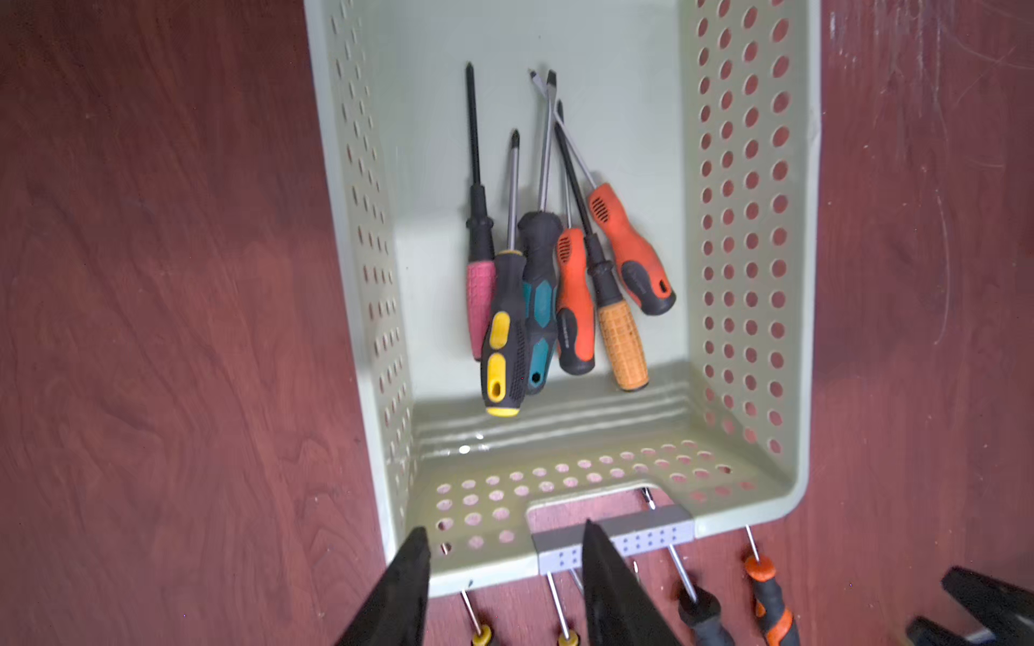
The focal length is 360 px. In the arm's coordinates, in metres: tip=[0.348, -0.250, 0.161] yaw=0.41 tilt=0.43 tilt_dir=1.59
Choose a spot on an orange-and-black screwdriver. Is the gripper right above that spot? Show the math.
Orange-and-black screwdriver: pixel (576, 321)
Spot straight below the gripper: (473, 393)
Offset right in the image: about 0.061 m
Offset up in the image: about 0.044 m
Image right, in the arm's axes = (cos(yaw), sin(yaw)) = (cos(0.41), sin(0.41)) = (0.917, 0.399)
Image up, in the arm's axes = (-sin(yaw), cos(yaw)) = (-0.399, 0.917)
Move = offset right * image right + offset up * image up = 0.061 * (0.917, 0.399) + 0.044 * (-0.399, 0.917) = (0.038, 0.065) m
Target = tip + move = (0.348, -0.250) + (0.038, 0.065) = (0.386, -0.185) m
Length of the move = sqrt(0.038^2 + 0.065^2) = 0.075 m
Lined up (within 0.02 m)? 0.075 >= 0.02, so no
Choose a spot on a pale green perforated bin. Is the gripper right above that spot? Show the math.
Pale green perforated bin: pixel (687, 84)
Spot straight below the gripper: (473, 393)
Offset right in the image: about 0.139 m
Offset up in the image: about 0.187 m
Image right, in the arm's axes = (cos(yaw), sin(yaw)) = (cos(0.41), sin(0.41)) = (0.917, 0.399)
Image up, in the arm's axes = (-sin(yaw), cos(yaw)) = (-0.399, 0.917)
Move = offset right * image right + offset up * image up = 0.139 * (0.917, 0.399) + 0.187 * (-0.399, 0.917) = (0.053, 0.227) m
Target = tip + move = (0.348, -0.250) + (0.053, 0.227) = (0.401, -0.023) m
Length of the move = sqrt(0.053^2 + 0.227^2) = 0.233 m
Lined up (within 0.02 m)? 0.233 >= 0.02, so no
